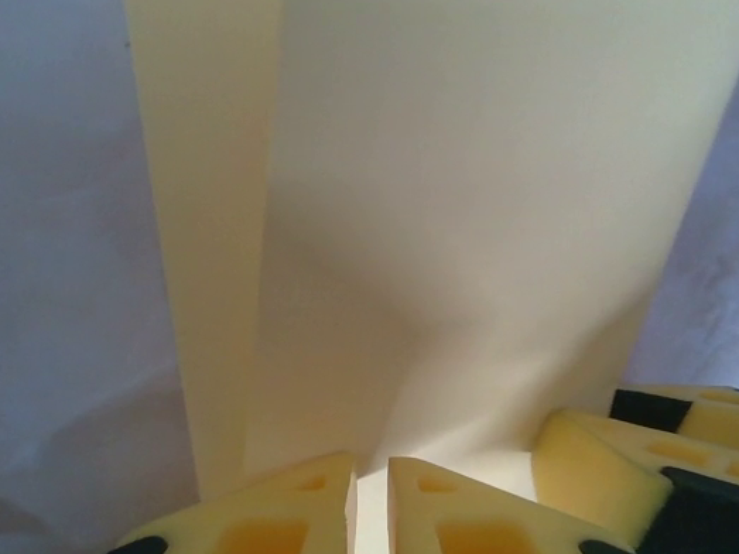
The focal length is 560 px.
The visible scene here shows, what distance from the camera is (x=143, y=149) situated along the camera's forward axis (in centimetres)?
7.2

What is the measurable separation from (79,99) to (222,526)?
55 millimetres

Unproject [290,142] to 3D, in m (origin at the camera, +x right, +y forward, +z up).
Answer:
(-0.010, 0.073, 0.018)

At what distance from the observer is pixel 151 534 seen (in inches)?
2.55

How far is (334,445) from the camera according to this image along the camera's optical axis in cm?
9.3

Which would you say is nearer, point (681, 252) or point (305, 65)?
point (305, 65)

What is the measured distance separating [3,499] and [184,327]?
0.109 feet

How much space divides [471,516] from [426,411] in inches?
1.27

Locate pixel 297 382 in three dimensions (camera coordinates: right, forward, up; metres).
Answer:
(-0.011, 0.085, -0.016)

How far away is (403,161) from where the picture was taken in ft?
0.272

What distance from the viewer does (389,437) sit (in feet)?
0.325

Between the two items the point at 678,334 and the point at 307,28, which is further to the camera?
the point at 678,334

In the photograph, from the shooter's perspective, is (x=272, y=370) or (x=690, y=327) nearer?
(x=272, y=370)

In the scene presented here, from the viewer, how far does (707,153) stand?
140 millimetres

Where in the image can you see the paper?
[492, 147]

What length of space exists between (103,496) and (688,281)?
0.491 feet

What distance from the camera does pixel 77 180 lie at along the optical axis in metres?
0.069

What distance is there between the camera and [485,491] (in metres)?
0.076
